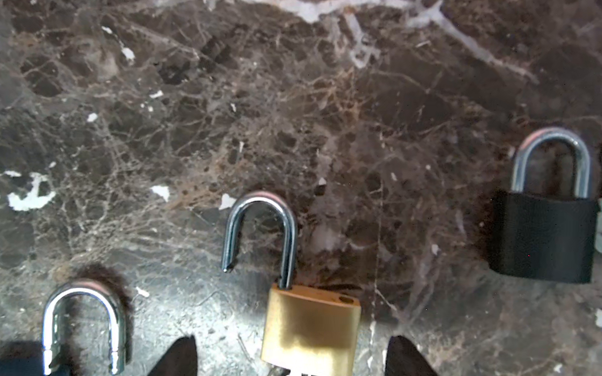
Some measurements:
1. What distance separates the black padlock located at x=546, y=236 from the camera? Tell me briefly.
About 12.1 cm.
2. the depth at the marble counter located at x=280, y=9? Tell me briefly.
Close to 12.8 cm.
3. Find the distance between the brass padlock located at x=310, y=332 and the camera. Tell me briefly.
Around 12.9 cm.
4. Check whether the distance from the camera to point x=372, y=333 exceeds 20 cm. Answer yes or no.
No.
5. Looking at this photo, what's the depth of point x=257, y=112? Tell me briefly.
The camera is 13.2 cm from point x=257, y=112.
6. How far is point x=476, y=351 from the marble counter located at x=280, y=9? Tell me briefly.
I'd say 14.7 cm.
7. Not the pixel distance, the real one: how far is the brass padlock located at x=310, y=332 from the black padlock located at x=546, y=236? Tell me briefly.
Estimated: 8.9 cm.
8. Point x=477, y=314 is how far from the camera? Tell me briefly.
It's 13.6 cm away.
